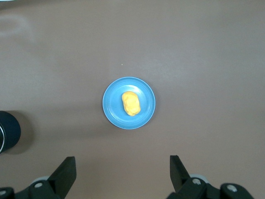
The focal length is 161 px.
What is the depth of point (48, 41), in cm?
60.8
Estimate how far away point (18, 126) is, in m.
0.622
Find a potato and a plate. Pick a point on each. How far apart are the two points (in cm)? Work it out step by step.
Potato: pixel (130, 103), depth: about 57.3 cm
Plate: pixel (145, 118), depth: about 62.0 cm
Gap in the image plane: about 7.9 cm
Depth gap = 62.0 - 57.3 = 4.7 cm
Straight-line distance = sqrt(gap in the image plane^2 + depth gap^2) = sqrt(7.9^2 + 4.7^2) = 9.2 cm
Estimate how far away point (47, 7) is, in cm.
59.6
